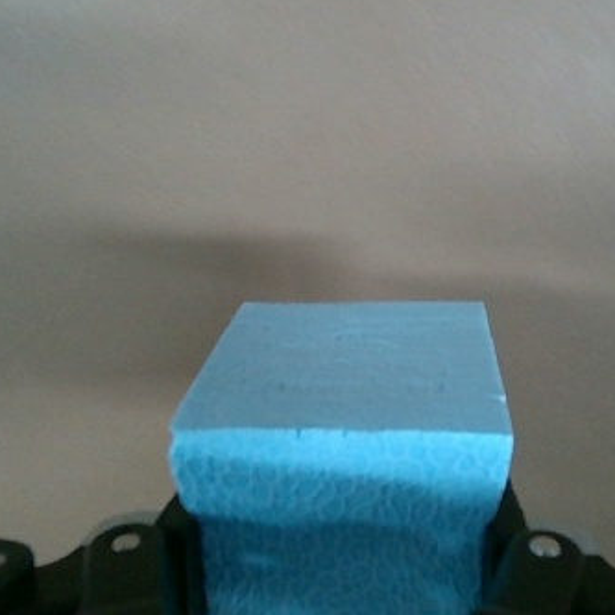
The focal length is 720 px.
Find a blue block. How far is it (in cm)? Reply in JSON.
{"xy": [342, 433], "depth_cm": 12.4}
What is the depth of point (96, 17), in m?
0.23
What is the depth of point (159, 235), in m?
0.25
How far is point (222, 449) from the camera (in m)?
0.12
